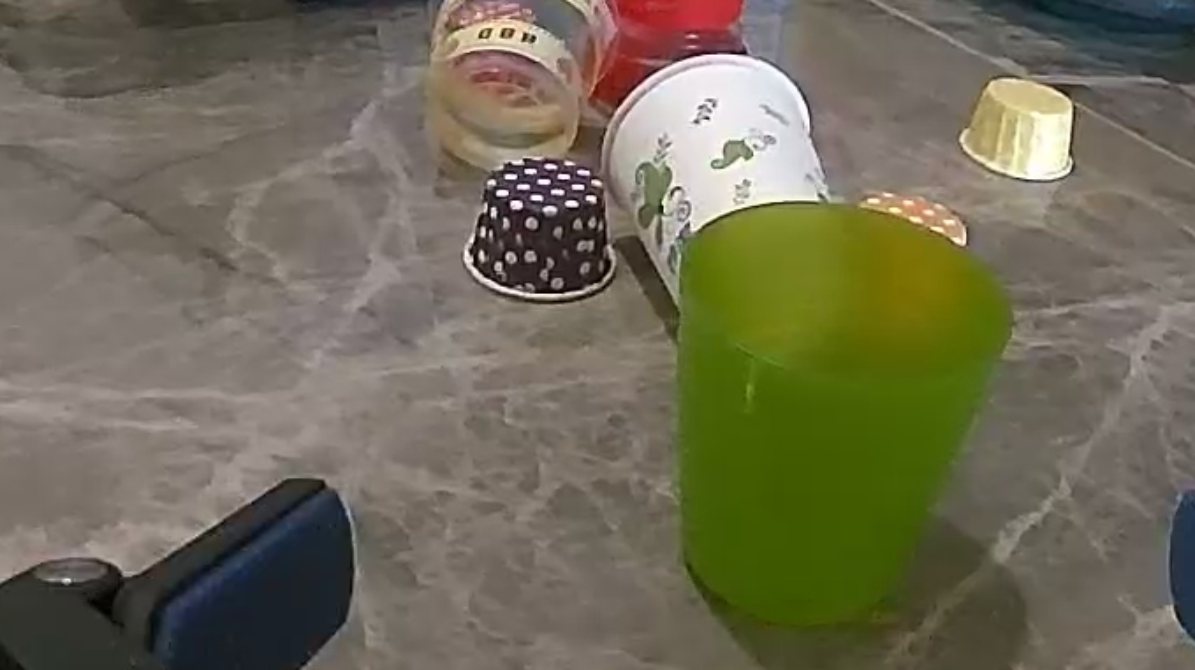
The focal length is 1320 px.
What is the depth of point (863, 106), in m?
0.591
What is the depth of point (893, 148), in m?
0.560
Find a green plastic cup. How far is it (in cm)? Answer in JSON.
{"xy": [822, 410], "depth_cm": 26.6}
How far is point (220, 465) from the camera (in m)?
0.323
